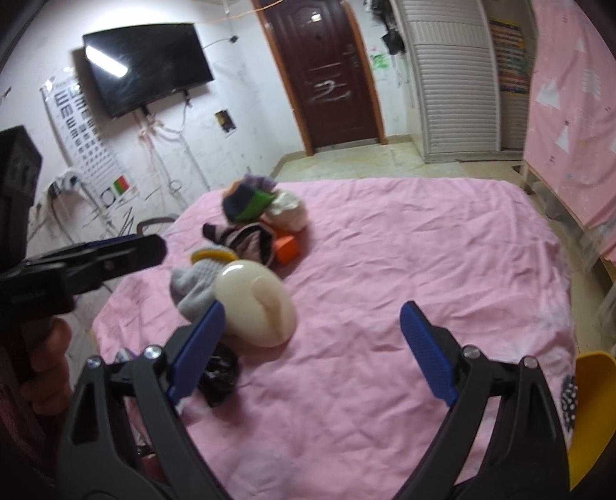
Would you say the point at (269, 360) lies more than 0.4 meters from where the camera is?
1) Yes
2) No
2
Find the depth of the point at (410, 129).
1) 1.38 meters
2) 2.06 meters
2
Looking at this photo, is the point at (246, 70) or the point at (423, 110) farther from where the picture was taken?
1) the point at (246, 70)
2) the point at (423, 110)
1
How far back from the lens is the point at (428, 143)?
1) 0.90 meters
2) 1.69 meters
2
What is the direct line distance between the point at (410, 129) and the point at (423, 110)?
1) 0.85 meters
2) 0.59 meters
2
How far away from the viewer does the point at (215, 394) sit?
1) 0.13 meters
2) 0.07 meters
1
